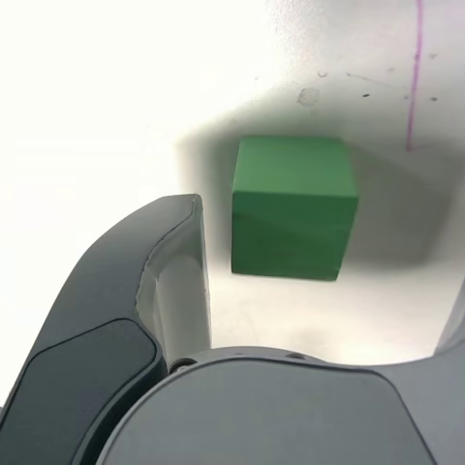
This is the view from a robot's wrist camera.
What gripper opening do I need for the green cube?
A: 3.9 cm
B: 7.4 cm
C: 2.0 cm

A

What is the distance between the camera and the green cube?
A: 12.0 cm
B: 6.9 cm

A

